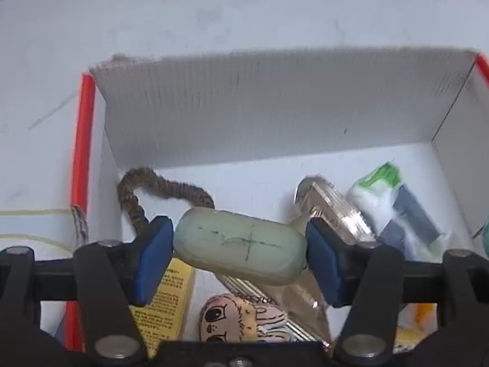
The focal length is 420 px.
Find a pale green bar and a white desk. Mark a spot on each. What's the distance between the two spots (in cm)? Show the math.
Pale green bar: pixel (240, 245), depth: about 14.8 cm
White desk: pixel (307, 15), depth: about 46.2 cm
Offset in the image plane: about 18.7 cm
Depth offset = 46.2 - 14.8 = 31.4 cm
Straight-line distance = sqrt(offset in the image plane^2 + depth offset^2) = sqrt(18.7^2 + 31.4^2) = 36.5 cm
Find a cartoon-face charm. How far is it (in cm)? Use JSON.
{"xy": [240, 319], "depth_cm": 22.4}
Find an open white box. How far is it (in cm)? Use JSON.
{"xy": [279, 105], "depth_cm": 28.9}
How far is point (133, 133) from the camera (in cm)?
28.5
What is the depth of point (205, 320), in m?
0.229
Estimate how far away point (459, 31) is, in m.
0.471
